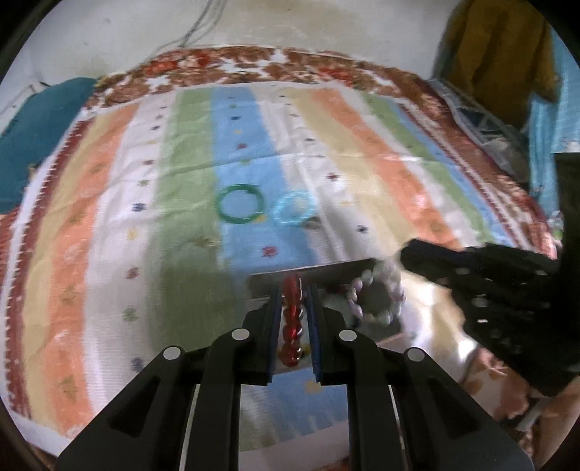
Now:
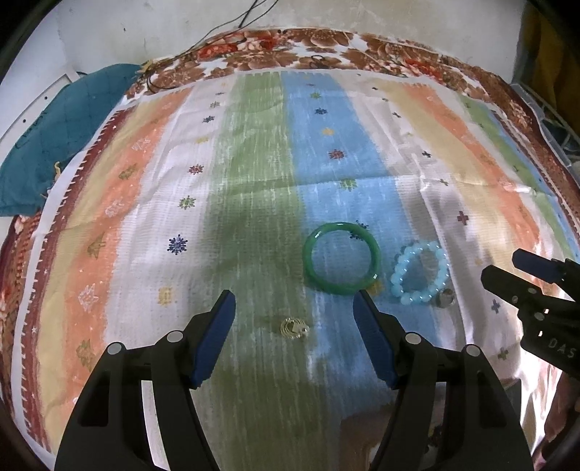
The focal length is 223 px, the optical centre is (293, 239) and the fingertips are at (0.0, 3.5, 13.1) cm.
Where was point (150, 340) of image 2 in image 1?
[121, 264]
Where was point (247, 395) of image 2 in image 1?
[181, 281]
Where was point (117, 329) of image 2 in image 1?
[96, 265]
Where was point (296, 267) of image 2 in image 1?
[212, 211]
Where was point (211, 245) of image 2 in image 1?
[160, 204]
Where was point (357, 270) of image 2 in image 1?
[250, 209]
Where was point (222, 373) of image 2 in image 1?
[166, 271]
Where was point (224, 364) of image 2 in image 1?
[168, 265]
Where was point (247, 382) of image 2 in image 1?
[181, 274]
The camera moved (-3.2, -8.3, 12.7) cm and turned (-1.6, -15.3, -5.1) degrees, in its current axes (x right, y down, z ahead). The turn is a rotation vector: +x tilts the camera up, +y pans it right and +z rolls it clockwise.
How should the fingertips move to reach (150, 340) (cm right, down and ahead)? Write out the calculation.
In image 1: (121, 264)
Lens distortion: too large to triangulate
Depth by eye ≈ 15.6 cm
Right of the camera ≈ -12.9 cm
Down from the camera ≈ 9.1 cm
Offset = (right, down, depth) − fingertips = (-12.9, 9.1, 15.6) − (0.0, 3.5, 13.1) = (-12.9, 5.6, 2.5) cm
Between the fingers? no
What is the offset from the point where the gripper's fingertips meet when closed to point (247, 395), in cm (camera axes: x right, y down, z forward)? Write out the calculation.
In image 1: (181, 281)
Lens distortion: too large to triangulate
Depth by eye ≈ 13.9 cm
Right of the camera ≈ -3.6 cm
Down from the camera ≈ 12.1 cm
Offset = (right, down, depth) − fingertips = (-3.6, 12.1, 13.9) − (0.0, 3.5, 13.1) = (-3.6, 8.6, 0.8) cm
Between the fingers? no
